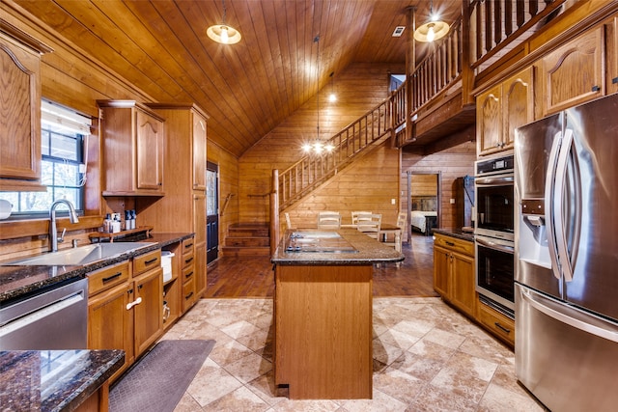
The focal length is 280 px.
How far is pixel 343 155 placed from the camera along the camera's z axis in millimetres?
7375

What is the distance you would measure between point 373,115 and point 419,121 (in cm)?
209

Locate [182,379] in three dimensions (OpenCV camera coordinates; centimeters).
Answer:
(-92, 125, 202)

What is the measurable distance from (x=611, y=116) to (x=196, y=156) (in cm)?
336

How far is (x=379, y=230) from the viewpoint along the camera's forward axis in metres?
5.03

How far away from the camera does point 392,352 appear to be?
7.75 ft

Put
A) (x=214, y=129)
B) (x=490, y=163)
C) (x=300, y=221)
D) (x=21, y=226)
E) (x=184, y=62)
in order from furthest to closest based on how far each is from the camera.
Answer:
(x=300, y=221) → (x=214, y=129) → (x=184, y=62) → (x=490, y=163) → (x=21, y=226)

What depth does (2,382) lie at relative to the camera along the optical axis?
0.59 meters

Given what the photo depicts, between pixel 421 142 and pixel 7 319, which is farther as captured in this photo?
pixel 421 142

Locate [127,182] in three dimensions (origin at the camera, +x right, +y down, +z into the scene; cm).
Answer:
(-170, -22, 262)

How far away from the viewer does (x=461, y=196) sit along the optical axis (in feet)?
24.7

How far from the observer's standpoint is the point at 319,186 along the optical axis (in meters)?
6.62

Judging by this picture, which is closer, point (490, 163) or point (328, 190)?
point (490, 163)

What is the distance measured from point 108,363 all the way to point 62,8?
245cm

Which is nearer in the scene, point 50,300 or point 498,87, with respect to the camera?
point 50,300

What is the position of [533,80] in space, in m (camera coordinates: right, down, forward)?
(1.71, -0.96, 2.13)

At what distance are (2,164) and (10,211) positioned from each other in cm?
48

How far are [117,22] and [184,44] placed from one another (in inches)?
27.2

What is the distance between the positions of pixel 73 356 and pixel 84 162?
8.14 ft

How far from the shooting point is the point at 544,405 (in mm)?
1737

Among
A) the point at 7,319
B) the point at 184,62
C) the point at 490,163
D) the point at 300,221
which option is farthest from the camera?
the point at 300,221

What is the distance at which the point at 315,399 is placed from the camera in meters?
1.82

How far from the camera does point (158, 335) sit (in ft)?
7.94
